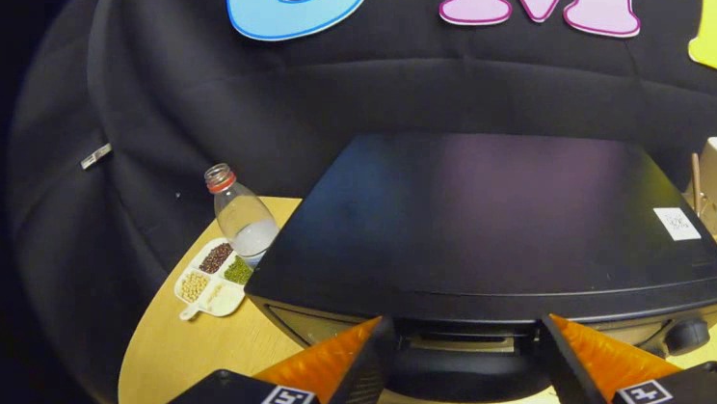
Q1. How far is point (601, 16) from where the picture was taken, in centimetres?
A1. Approximately 30.3 centimetres.

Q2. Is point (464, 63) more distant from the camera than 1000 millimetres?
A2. No

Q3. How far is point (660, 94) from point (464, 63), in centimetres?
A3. ~41.4 centimetres

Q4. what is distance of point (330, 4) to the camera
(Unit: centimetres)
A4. Point (330, 4) sits about 42.8 centimetres away.

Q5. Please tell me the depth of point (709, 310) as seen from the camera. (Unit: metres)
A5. It's about 0.083 metres away.

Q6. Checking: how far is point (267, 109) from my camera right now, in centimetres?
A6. Maybe 61.3 centimetres.

